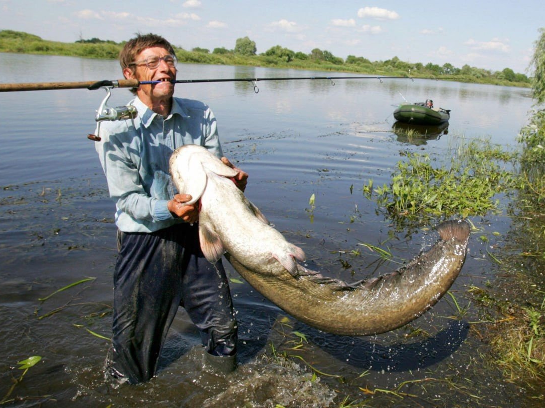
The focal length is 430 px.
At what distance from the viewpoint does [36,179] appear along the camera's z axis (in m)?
8.54

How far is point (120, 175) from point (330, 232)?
181 inches

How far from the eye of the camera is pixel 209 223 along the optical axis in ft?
8.59

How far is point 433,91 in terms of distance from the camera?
163 feet

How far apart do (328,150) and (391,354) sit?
971cm

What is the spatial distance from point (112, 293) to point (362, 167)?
26.3 ft

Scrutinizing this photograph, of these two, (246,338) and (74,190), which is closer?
(246,338)

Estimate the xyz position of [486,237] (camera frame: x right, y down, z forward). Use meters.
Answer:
(3.33, 0.52, 6.85)

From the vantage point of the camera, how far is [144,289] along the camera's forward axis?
118 inches

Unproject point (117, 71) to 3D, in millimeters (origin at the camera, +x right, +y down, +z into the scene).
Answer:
(-11330, -9681, 31154)

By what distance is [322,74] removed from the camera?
2255 inches

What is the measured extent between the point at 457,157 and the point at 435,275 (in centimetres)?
1148

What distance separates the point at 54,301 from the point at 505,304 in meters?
4.99

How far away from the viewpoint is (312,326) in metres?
2.89

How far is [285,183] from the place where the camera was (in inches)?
373

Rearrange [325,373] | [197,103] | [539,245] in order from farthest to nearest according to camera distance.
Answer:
1. [539,245]
2. [325,373]
3. [197,103]

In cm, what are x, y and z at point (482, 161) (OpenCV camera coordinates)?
(563, -113, 1180)

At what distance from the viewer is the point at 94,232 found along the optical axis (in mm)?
6449

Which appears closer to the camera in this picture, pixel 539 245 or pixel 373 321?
pixel 373 321

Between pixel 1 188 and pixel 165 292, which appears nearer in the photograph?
pixel 165 292

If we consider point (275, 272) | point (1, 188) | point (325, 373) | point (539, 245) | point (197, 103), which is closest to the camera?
point (275, 272)

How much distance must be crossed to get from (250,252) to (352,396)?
179 centimetres

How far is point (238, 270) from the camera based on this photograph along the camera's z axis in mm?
2840
